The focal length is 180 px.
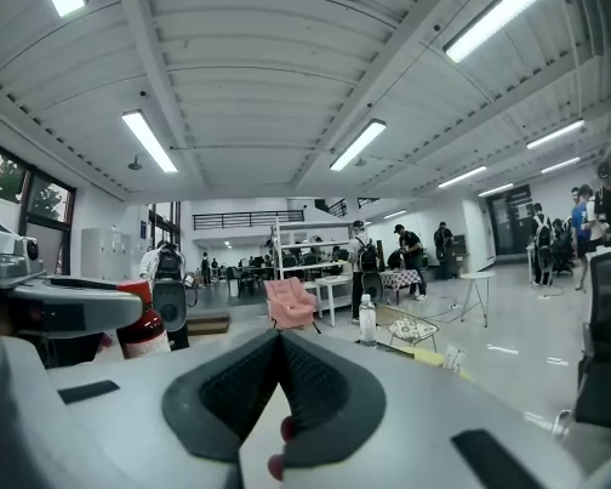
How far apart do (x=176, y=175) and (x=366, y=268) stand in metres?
3.803

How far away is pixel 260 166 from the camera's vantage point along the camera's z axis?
3.224m

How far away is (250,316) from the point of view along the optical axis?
373.5 cm

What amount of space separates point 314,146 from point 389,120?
1.200m

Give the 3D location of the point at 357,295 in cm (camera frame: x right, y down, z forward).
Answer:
(83.0, 80.7, 287.4)

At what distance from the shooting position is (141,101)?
45.86 inches

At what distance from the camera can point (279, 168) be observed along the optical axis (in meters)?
3.383

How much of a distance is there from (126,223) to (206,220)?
2.185m

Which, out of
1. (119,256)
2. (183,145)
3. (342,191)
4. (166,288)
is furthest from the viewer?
(342,191)

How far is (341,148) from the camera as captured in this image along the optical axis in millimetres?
2897

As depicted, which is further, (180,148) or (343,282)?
(343,282)

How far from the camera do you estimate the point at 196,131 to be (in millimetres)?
1936

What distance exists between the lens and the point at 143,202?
316.2cm

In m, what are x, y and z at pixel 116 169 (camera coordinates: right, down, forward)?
(-3.283, -1.353, 2.087)

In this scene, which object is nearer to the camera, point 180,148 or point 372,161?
point 180,148

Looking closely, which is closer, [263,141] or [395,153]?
[263,141]

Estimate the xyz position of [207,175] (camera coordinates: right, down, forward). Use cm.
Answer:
(-190.1, -138.3, 316.2)

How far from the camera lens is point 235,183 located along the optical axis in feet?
12.383

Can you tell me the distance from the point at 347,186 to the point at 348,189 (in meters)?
0.100

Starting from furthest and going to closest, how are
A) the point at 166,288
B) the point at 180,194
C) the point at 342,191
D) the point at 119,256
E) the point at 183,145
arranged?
the point at 342,191, the point at 180,194, the point at 119,256, the point at 183,145, the point at 166,288

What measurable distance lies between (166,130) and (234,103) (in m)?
1.023

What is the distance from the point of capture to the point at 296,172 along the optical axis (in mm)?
3693

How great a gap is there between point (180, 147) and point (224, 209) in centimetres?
310.4
